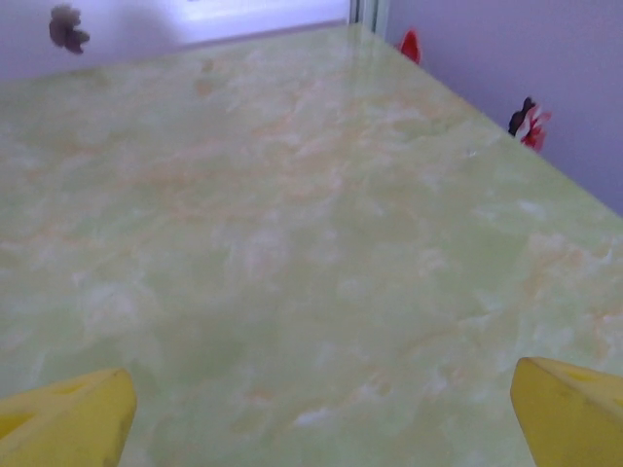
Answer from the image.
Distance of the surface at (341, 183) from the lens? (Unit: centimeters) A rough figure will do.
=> Roughly 24 cm
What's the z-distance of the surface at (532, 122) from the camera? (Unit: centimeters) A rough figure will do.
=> Roughly 31 cm
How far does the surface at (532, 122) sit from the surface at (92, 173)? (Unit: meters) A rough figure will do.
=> Roughly 0.33 m
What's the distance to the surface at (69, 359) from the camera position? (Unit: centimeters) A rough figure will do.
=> Roughly 16 cm
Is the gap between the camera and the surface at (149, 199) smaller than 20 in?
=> Yes
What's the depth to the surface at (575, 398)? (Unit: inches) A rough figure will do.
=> Roughly 3 in
